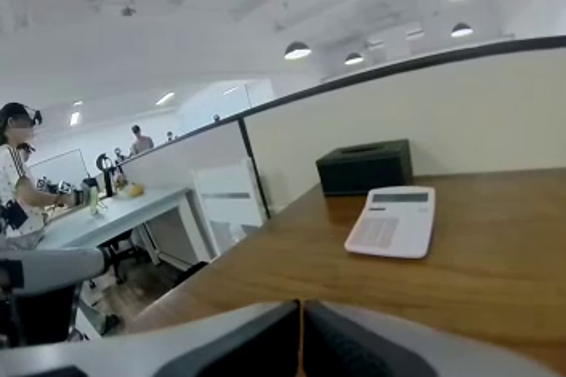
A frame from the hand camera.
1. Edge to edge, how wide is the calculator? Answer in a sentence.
Edge to edge, the calculator spans 12.1 centimeters.
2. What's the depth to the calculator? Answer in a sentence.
The camera sees the calculator at a depth of 36.3 centimeters.
